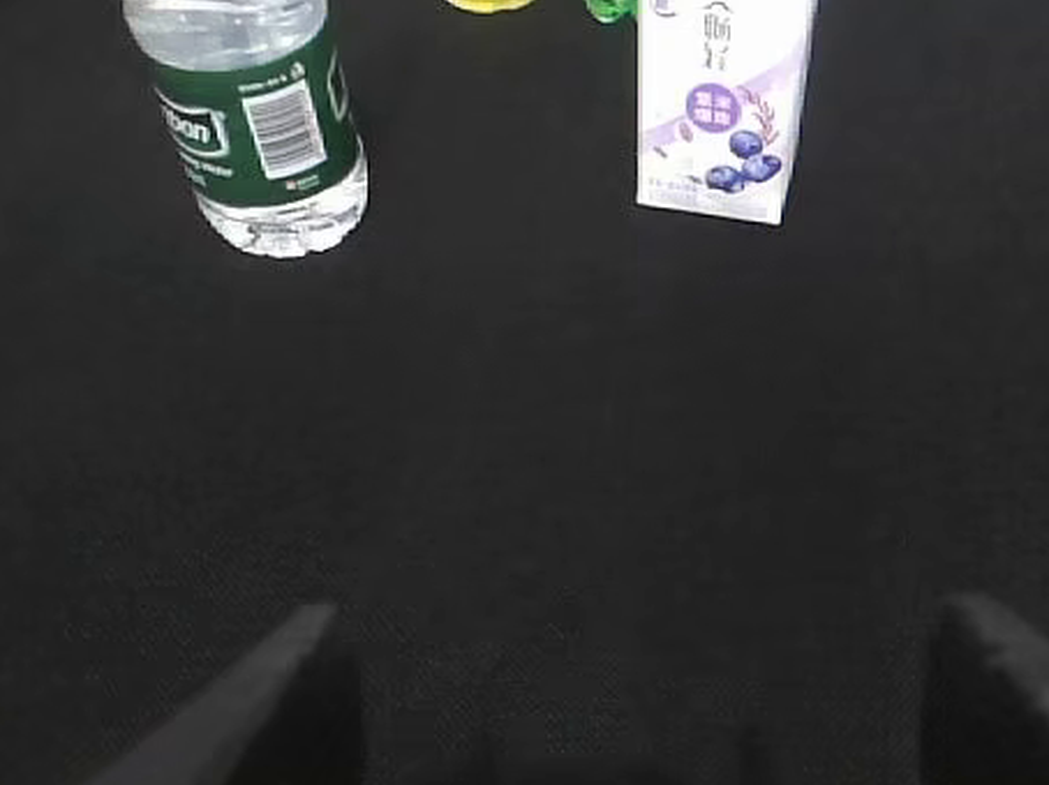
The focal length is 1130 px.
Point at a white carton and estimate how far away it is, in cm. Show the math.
Position in the image: (726, 3)
Opposite edges: (639, 76), (803, 82)
Size in the image = √((803 - 639)² + (82 - 76)²) = 164 px
Real size ≈ 5.2 cm
Distance = focal length × real size / size in the image = 1130 × 5.2 / 164 = 35.8 cm
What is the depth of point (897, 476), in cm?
32.3
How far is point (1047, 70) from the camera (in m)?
0.439
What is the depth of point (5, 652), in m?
0.291
